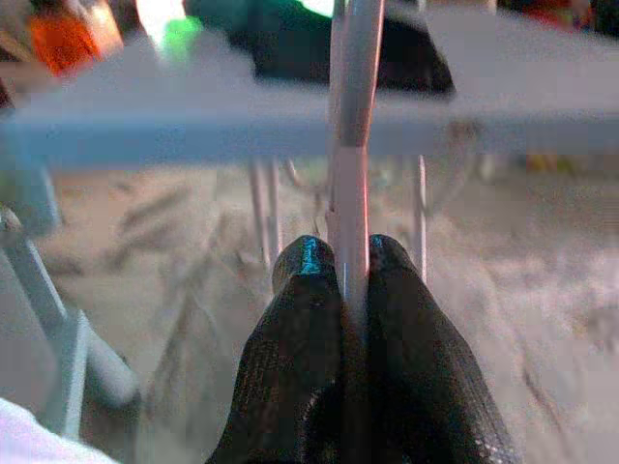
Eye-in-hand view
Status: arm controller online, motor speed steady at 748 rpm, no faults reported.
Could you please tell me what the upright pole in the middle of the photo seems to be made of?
It seems to be made of smooth, shiny metal or plastic.
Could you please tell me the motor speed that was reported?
748 rpm
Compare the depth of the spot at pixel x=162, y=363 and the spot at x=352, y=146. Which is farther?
The spot at pixel x=162, y=363
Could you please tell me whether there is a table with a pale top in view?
Yes, there is a table with a pale top in view.
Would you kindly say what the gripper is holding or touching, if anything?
The dark gripper fingers appear to be closed around a slim, pale upright pole.
